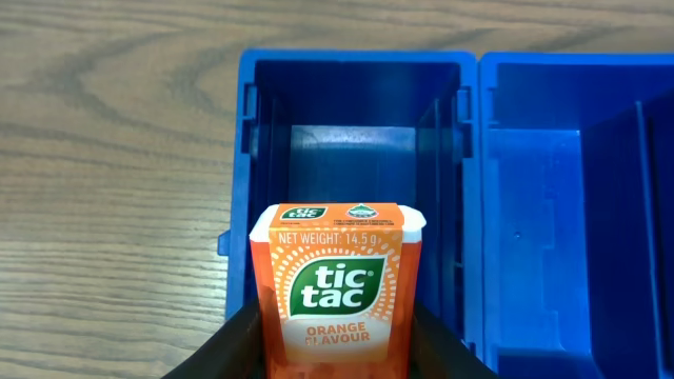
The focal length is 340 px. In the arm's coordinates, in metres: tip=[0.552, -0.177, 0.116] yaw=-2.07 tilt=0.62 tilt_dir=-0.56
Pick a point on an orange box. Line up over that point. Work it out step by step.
Orange box: at (338, 251)
Spot straight below the gripper: (330, 316)
Error right in the picture: about 0.001 m
Error up in the picture: about 0.019 m
Picture right, in the arm's axes = (cos(yaw), sin(yaw)) = (cos(-2.07), sin(-2.07)) = (-0.479, -0.878)
Picture up, in the arm's axes = (-sin(yaw), cos(yaw)) = (0.878, -0.479)
Move = error right * picture right + error up * picture up = 0.001 * (-0.479, -0.878) + 0.019 * (0.878, -0.479) = (0.016, -0.010) m
New position = tip + move = (0.552, -0.177) + (0.016, -0.010) = (0.568, -0.187) m
Length of the move = sqrt(0.016^2 + (-0.010)^2) = 0.019 m
Already lined up (within 0.02 m)? 0.019 < 0.02, so yes
